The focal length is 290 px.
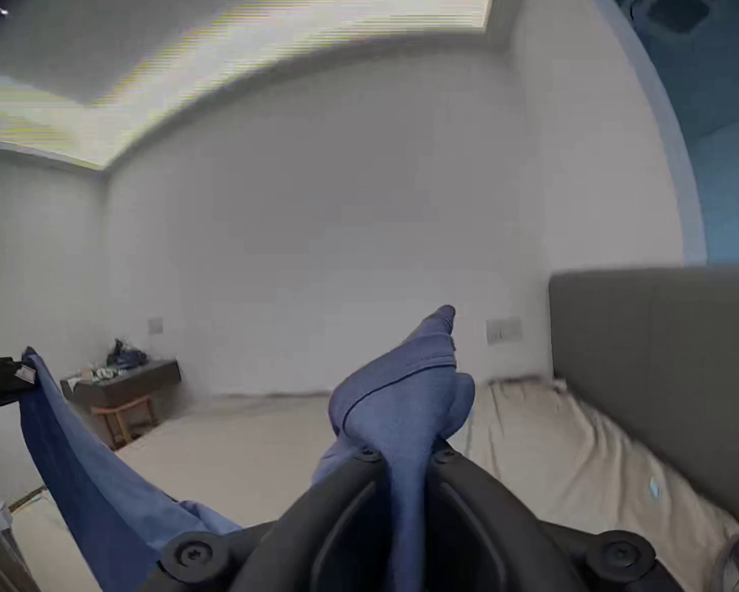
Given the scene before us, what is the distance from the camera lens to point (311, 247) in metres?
1.455

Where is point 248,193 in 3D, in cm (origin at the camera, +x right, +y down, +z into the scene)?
(-69.7, -58.9, 152.1)

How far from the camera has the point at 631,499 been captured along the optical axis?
33.6 centimetres

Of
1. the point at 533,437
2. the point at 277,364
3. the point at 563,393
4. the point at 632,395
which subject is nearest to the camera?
the point at 632,395

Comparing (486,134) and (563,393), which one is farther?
(486,134)

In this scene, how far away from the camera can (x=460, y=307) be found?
1.326 metres

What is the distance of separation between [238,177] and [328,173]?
22.63 inches

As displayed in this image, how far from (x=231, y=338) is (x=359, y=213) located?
39.57 inches

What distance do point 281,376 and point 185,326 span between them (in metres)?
0.761

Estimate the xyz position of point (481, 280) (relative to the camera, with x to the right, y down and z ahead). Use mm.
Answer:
(531, -78, 1301)

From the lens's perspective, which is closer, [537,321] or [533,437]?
[533,437]

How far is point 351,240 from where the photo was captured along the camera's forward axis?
4.640ft

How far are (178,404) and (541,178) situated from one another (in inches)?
104.60

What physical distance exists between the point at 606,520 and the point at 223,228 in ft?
6.605

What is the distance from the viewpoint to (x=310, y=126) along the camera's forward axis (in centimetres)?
143.6

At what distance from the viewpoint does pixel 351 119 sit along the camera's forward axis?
138.9cm

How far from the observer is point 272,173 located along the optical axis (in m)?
1.488

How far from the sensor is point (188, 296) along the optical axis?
1.627 m

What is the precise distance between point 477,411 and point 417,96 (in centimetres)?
156.5

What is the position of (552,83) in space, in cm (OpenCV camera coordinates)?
(75.4, -96.5, 86.9)

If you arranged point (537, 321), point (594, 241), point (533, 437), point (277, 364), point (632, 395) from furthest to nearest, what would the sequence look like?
1. point (277, 364)
2. point (537, 321)
3. point (594, 241)
4. point (533, 437)
5. point (632, 395)

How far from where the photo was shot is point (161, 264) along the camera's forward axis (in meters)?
1.672

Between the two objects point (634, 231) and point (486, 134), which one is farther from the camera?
point (486, 134)
